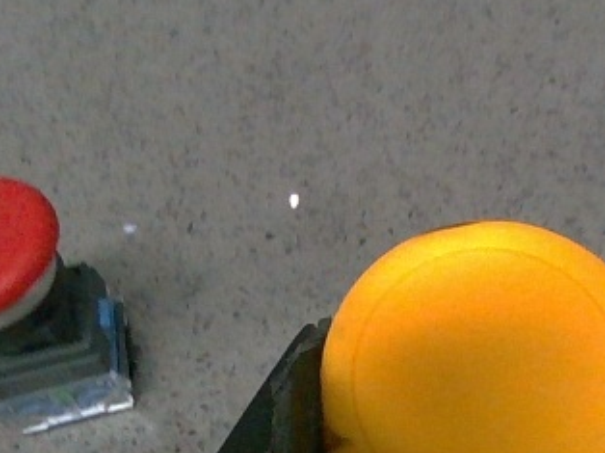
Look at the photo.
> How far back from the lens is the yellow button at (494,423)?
7.8cm
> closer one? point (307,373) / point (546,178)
point (307,373)
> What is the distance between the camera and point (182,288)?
25.0cm
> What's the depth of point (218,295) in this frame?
24.7cm
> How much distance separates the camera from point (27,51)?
32.8cm
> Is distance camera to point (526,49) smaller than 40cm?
yes
